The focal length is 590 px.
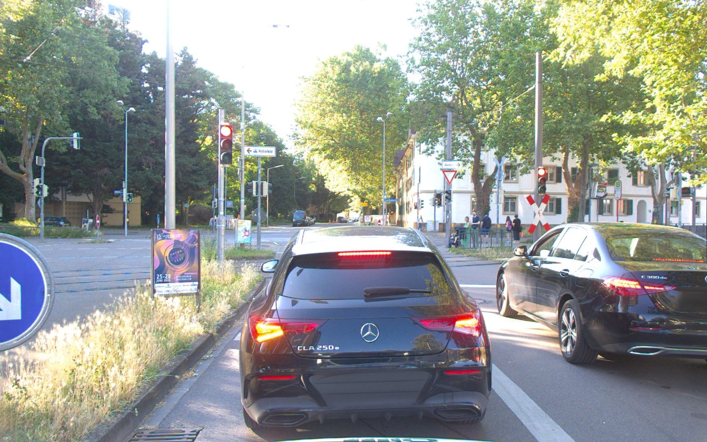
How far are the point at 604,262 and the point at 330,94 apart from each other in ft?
194

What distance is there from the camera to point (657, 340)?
531 centimetres

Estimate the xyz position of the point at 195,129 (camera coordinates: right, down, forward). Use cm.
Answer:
(-1712, -878, 6224)

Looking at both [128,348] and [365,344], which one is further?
[128,348]

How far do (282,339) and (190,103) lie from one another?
203 ft

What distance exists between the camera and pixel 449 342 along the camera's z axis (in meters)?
3.70

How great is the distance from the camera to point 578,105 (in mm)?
33754

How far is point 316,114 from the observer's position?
64.8 meters

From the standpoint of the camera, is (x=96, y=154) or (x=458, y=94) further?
(x=96, y=154)

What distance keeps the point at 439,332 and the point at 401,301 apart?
296 mm

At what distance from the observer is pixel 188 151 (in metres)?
59.8

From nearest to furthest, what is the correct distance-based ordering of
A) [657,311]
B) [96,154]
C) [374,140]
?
[657,311], [96,154], [374,140]

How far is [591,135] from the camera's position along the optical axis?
35.7 metres

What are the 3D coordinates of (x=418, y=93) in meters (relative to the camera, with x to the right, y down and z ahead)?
(4.22, -8.33, 42.10)

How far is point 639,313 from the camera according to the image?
17.2 feet

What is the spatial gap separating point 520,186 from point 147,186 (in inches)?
1417

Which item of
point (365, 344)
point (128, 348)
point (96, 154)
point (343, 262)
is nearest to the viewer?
point (365, 344)

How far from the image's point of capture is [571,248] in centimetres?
712

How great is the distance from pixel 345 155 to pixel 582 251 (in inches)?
2260

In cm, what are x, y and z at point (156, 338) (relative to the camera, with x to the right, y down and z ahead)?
(-194, 110, 567)

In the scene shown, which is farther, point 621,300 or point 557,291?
point 557,291

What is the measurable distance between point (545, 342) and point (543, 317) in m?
1.14

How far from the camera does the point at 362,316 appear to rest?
11.7ft
